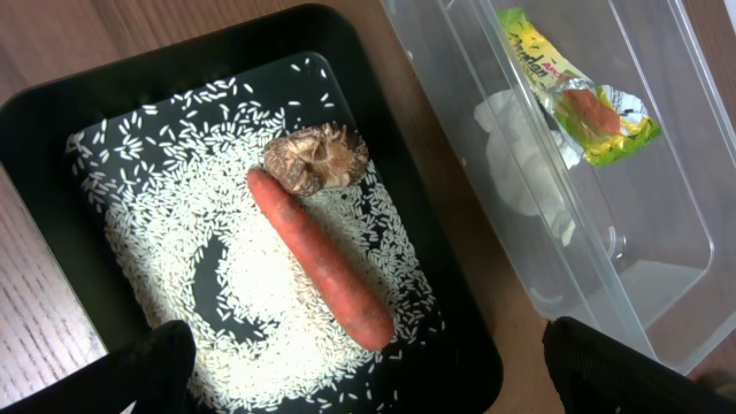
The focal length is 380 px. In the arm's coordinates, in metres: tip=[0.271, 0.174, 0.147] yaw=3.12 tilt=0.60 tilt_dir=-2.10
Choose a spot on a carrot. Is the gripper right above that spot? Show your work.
Carrot: pixel (361, 314)
Going straight down, the gripper lands at: (293, 272)
Error right in the image ≈ 0.037 m
Error up in the image ≈ -0.022 m
Image right, in the arm's axes = (cos(yaw), sin(yaw)) = (cos(3.12), sin(3.12)) = (-1.000, 0.022)
Image up, in the arm's axes = (-sin(yaw), cos(yaw)) = (-0.022, -1.000)
Move = error right × image right + error up × image up = 0.037 × (-1.000, 0.022) + (-0.022) × (-0.022, -1.000) = (-0.037, 0.023) m
Goal = tip + move = (0.271, 0.174) + (-0.037, 0.023) = (0.234, 0.197) m
Distance to move = √((-0.037)² + 0.023²) = 0.044 m
Lined up (within 0.02 m)? 0.044 ≥ 0.02, so no
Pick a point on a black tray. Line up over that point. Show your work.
Black tray: pixel (58, 108)
Going straight down, the gripper lands at: (293, 272)
Error right in the image ≈ -0.123 m
Error up in the image ≈ 0.088 m
Image right, in the arm's axes = (cos(yaw), sin(yaw)) = (cos(3.12), sin(3.12)) = (-1.000, 0.022)
Image up, in the arm's axes = (-sin(yaw), cos(yaw)) = (-0.022, -1.000)
Move = error right × image right + error up × image up = -0.123 × (-1.000, 0.022) + 0.088 × (-0.022, -1.000) = (0.121, -0.091) m
Goal = tip + move = (0.271, 0.174) + (0.121, -0.091) = (0.392, 0.083) m
Distance to move = √(0.121² + (-0.091)²) = 0.151 m
Lined up already (within 0.02 m)? 0.151 ≥ 0.02, so no
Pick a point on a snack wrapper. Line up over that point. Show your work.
Snack wrapper: pixel (599, 113)
Going straight down, the gripper lands at: (293, 272)
Error right in the image ≈ 0.176 m
Error up in the image ≈ 0.103 m
Image right, in the arm's axes = (cos(yaw), sin(yaw)) = (cos(3.12), sin(3.12)) = (-1.000, 0.022)
Image up, in the arm's axes = (-sin(yaw), cos(yaw)) = (-0.022, -1.000)
Move = error right × image right + error up × image up = 0.176 × (-1.000, 0.022) + 0.103 × (-0.022, -1.000) = (-0.178, -0.099) m
Goal = tip + move = (0.271, 0.174) + (-0.178, -0.099) = (0.093, 0.075) m
Distance to move = √((-0.178)² + (-0.099)²) = 0.204 m
Lined up already (within 0.02 m)? 0.204 ≥ 0.02, so no
